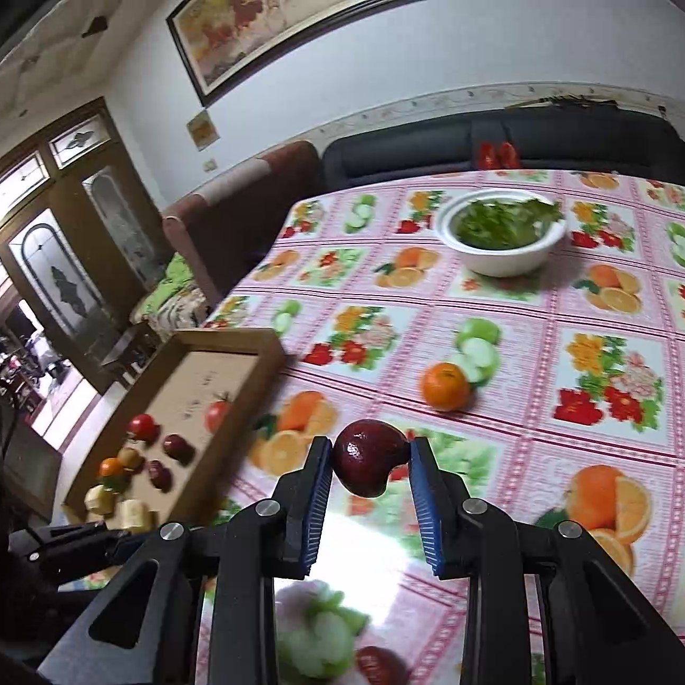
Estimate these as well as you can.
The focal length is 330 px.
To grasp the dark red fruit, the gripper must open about 2.4 centimeters.
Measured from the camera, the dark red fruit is 10.9 centimeters away.
